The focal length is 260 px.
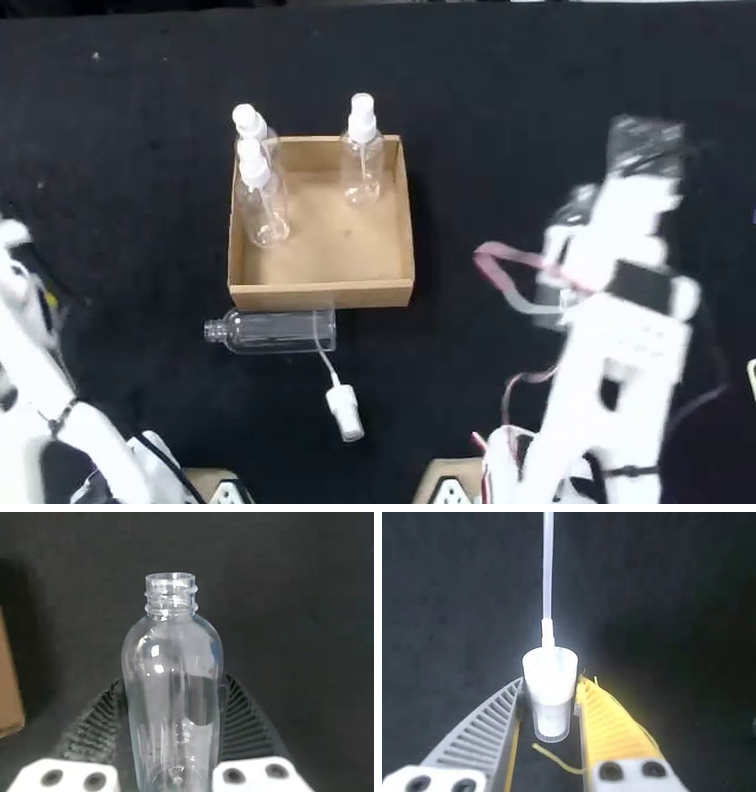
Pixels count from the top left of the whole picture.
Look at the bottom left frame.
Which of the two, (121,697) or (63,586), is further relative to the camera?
(63,586)

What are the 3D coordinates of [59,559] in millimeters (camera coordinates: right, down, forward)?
(-99, -71, 212)

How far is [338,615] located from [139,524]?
0.179 m

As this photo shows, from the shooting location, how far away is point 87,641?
8.20 inches

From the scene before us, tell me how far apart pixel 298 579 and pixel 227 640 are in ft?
0.252

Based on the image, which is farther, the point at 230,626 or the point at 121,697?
the point at 230,626

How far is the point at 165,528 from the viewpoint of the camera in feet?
0.718

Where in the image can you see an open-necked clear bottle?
(172, 680)

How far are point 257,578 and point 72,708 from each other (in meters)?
0.179

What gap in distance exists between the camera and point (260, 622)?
0.215m

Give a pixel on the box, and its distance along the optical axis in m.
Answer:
(9, 687), 0.191 m

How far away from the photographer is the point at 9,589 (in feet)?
0.682

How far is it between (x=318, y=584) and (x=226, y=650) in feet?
0.307

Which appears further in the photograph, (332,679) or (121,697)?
(332,679)

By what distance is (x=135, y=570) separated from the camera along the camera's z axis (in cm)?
21.4

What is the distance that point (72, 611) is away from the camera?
209 millimetres

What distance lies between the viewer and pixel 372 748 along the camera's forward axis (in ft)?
0.692

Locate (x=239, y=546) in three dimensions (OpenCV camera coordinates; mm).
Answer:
(46, -85, 220)

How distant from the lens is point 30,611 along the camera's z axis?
0.208 meters
